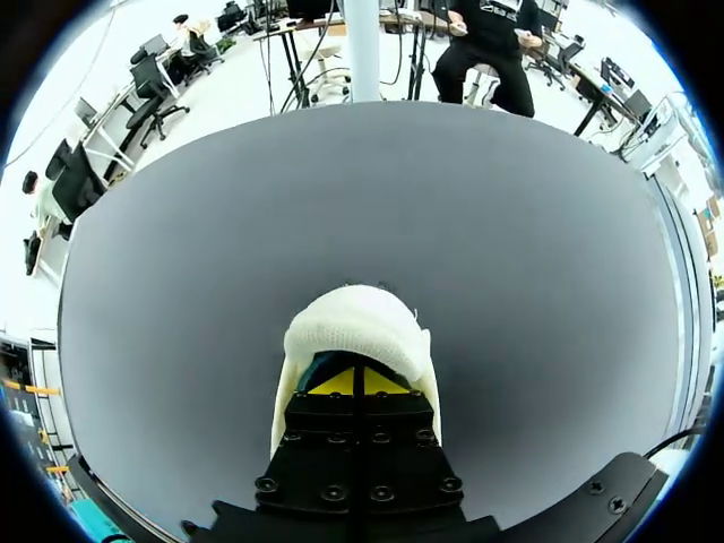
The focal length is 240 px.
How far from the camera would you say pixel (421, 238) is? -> 20.2 cm
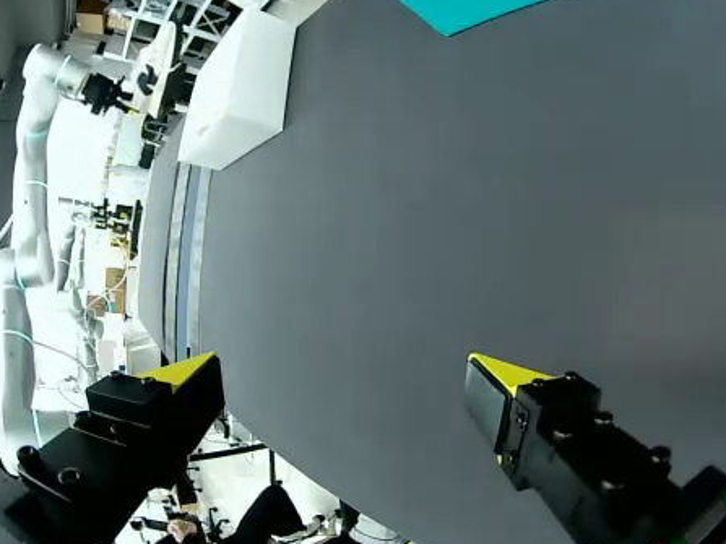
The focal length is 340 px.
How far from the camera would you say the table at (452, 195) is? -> 37.1 cm
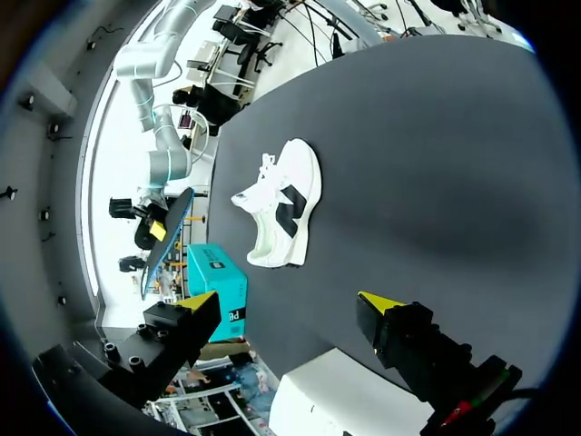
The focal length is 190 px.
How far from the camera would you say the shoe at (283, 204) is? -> 37.9 cm
